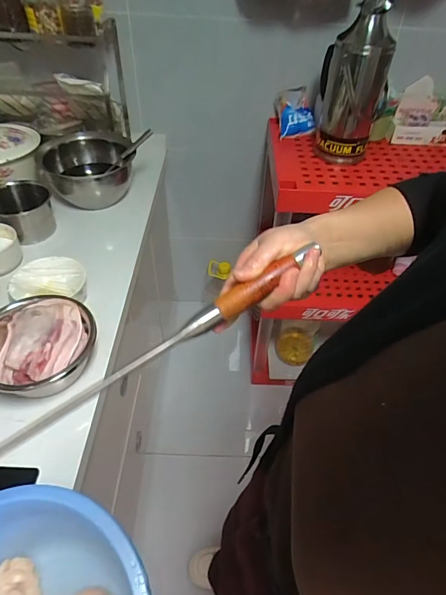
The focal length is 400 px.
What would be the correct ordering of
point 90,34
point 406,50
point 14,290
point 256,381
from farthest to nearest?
point 256,381 → point 406,50 → point 90,34 → point 14,290

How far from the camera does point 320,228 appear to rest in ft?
1.406

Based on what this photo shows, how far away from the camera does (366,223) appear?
1.464ft

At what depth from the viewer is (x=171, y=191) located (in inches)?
59.98

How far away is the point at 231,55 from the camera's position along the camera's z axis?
3.476ft

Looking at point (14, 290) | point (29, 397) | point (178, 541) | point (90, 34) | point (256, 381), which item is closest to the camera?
point (29, 397)

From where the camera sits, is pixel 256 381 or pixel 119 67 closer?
pixel 119 67

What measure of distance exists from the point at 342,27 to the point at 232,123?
16.38 inches

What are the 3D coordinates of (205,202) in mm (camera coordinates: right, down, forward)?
(-72, -383, 1615)

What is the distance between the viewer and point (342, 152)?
1.126 metres

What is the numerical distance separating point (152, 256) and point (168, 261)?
85mm

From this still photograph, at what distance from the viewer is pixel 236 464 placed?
1504 millimetres

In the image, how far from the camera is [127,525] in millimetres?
1285

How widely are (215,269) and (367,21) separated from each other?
1013 mm

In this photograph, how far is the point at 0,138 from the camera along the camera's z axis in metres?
1.079

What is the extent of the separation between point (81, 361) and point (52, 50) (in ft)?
2.874

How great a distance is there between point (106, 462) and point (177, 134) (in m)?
1.113

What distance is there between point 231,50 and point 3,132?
0.659 metres

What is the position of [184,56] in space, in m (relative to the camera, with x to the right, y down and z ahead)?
(-0.105, -0.667, 1.104)

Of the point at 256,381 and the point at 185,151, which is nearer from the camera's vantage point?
the point at 185,151

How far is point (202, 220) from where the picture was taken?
167.2cm

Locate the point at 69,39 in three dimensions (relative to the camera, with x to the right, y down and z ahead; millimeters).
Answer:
(-388, -652, 1017)
